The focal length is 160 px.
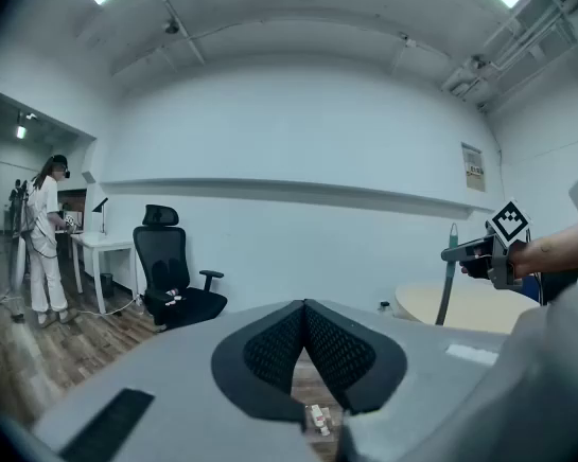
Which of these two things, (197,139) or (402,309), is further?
(197,139)

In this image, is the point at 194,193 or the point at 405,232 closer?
the point at 405,232

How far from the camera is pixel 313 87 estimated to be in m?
1.195

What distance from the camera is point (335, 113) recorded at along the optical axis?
119.6cm

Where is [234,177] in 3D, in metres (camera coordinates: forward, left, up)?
(1.312, 0.469, 0.454)

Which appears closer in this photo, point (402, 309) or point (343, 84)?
point (402, 309)

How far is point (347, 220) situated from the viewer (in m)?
1.382

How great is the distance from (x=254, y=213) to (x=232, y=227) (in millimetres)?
244

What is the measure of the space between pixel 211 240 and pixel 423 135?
2.362 m

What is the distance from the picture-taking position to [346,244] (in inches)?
54.92

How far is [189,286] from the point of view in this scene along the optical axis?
60.84 inches

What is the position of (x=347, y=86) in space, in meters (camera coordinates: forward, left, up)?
(1.161, -0.547, 1.420)

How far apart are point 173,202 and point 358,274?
2024mm

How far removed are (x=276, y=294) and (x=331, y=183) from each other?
43.87 inches

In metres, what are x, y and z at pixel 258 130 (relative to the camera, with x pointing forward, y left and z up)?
(1.269, 0.287, 0.882)

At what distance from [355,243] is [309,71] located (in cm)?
179.8

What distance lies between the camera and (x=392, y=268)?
4.481 feet

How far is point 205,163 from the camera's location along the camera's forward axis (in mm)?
1330

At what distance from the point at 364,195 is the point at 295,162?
2.272 feet

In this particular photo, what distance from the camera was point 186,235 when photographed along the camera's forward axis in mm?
1541

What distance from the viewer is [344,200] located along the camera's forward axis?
1374 millimetres
